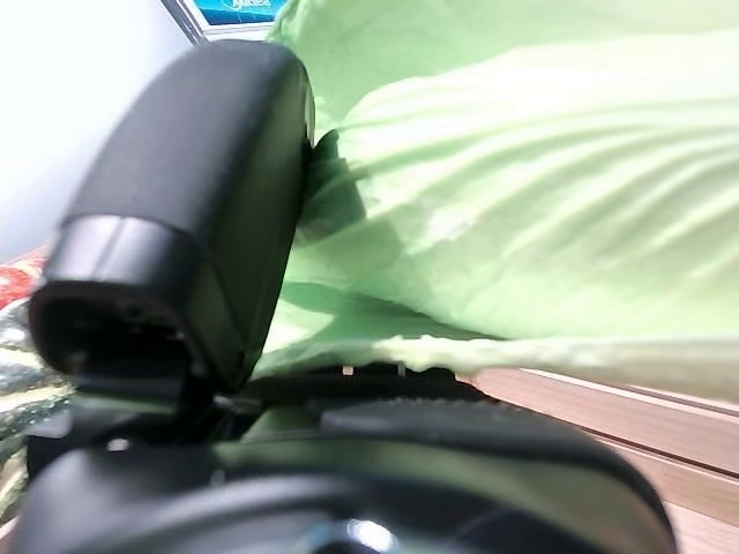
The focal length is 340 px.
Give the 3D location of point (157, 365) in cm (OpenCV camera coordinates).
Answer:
(-2.7, 1.3, 5.2)

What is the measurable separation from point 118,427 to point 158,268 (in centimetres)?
2.3

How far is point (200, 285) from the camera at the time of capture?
4.7 centimetres

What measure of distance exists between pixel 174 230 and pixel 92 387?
2.6cm

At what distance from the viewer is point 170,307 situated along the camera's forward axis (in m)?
0.04

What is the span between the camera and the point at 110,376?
0.05 m

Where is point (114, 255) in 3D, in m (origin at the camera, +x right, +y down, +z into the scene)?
(-0.028, -0.003, 0.044)

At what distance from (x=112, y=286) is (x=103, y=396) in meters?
0.02

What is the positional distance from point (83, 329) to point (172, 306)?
0.58 inches

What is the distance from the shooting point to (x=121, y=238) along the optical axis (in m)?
0.04

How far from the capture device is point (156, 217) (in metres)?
0.05

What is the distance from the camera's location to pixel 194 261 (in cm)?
4.7

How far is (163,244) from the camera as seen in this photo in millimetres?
46

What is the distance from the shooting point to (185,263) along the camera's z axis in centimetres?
4.6
